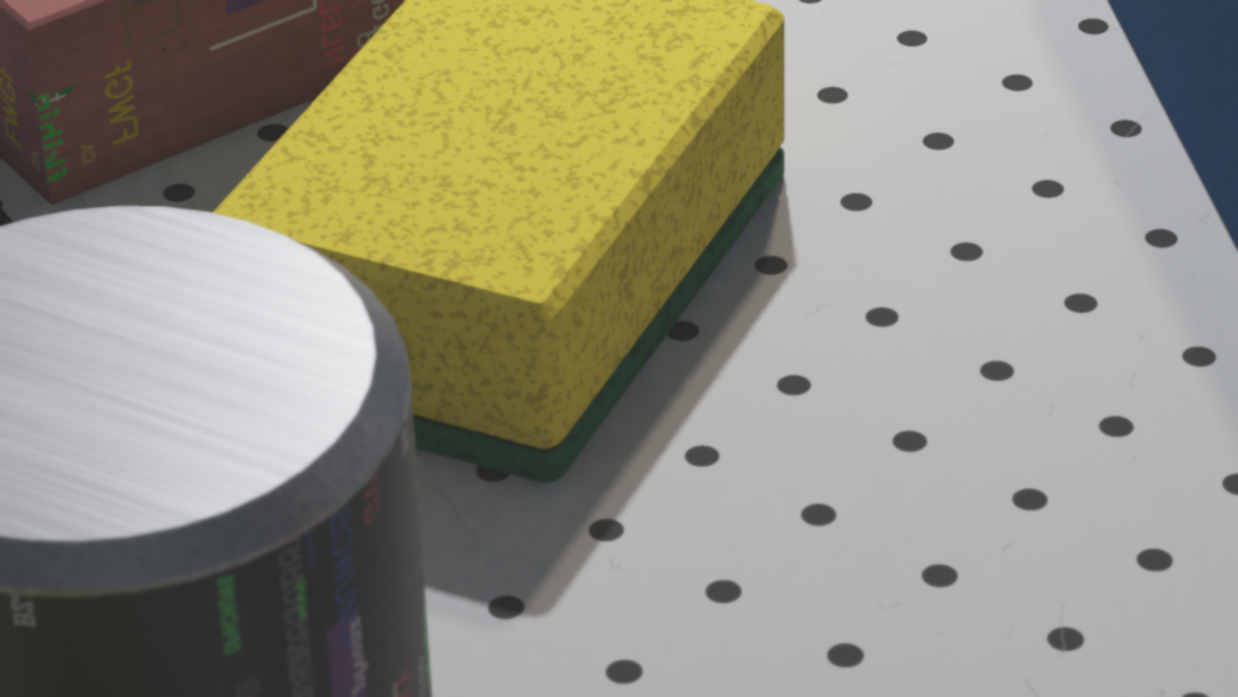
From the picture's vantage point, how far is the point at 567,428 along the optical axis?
653mm

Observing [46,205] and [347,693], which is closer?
[347,693]

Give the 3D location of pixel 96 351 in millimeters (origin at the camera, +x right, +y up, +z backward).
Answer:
(-63, 0, -504)

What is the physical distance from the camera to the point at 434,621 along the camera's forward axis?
24.85 inches

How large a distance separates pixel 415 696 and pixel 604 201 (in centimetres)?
15.3

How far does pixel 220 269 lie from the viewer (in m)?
0.517

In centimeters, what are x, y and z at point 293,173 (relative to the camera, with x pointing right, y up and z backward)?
(-5.2, 2.8, -66.6)

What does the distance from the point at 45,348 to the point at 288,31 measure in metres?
0.234

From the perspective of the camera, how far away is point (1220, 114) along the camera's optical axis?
0.700 meters

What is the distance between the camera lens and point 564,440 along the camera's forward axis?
0.656m

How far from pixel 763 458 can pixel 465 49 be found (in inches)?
3.51

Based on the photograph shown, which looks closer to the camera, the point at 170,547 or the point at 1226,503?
the point at 170,547

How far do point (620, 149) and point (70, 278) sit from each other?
0.552ft

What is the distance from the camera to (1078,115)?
0.735 m

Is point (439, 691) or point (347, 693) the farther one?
point (439, 691)

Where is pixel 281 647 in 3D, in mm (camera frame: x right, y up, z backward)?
(-40, -35, -490)

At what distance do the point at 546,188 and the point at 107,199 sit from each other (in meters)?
0.098

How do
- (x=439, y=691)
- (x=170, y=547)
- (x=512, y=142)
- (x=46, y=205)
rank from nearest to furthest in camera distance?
(x=170, y=547)
(x=439, y=691)
(x=512, y=142)
(x=46, y=205)

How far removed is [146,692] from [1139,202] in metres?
0.277

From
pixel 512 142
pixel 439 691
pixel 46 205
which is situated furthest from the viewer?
pixel 46 205

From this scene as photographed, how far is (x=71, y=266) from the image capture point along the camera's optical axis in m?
0.518

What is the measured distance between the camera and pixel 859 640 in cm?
62.5

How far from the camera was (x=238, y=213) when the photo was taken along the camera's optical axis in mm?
657
